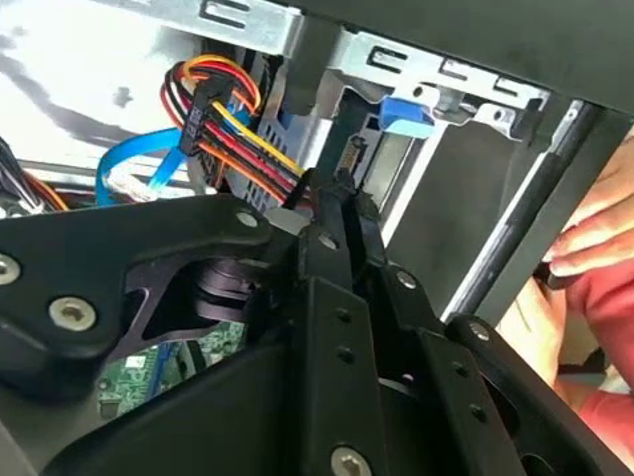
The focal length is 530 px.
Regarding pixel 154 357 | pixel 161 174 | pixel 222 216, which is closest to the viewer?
pixel 222 216

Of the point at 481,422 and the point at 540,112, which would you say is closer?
the point at 481,422

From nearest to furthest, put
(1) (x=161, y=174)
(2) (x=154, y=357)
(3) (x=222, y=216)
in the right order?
(3) (x=222, y=216) < (1) (x=161, y=174) < (2) (x=154, y=357)

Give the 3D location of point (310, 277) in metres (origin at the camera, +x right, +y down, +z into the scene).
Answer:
(-0.001, 0.007, 0.099)

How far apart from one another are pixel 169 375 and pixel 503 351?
29.8 cm

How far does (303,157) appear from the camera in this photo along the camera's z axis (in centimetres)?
18.3

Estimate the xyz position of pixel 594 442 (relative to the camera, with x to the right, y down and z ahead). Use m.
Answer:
(0.051, 0.037, 0.098)

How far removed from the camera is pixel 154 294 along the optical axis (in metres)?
0.095

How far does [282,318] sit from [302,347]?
1.5 centimetres

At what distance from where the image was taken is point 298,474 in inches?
2.38

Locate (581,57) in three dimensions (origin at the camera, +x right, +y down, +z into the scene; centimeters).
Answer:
(8.1, -5.5, 16.4)

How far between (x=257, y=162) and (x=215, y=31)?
0.043m

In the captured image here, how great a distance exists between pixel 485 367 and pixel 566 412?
1.7cm

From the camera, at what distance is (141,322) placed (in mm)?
95

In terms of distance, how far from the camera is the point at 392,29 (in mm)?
137

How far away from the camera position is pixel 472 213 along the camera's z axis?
0.231 metres

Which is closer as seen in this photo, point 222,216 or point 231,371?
point 231,371

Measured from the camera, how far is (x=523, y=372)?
0.366ft

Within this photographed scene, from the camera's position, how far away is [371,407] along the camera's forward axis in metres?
0.074

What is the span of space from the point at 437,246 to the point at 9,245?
20.9cm

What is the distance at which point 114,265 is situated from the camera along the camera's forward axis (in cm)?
8.0

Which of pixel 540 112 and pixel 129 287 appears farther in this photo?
pixel 540 112

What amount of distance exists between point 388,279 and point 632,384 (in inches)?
28.17
